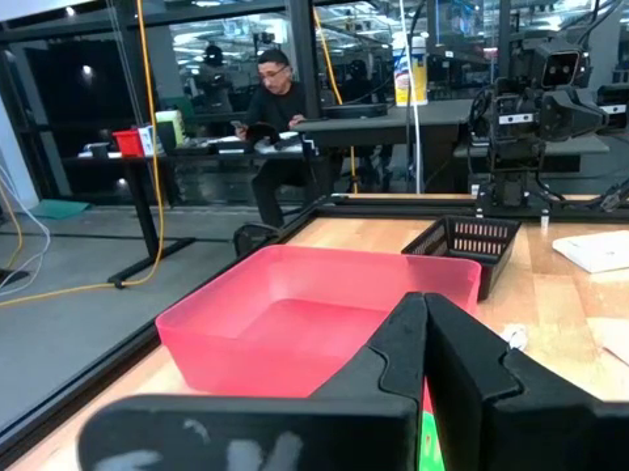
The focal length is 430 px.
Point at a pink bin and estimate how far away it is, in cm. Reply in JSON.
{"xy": [266, 331], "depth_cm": 44.7}
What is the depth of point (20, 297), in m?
2.60
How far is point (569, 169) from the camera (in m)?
1.04
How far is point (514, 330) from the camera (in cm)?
40.4
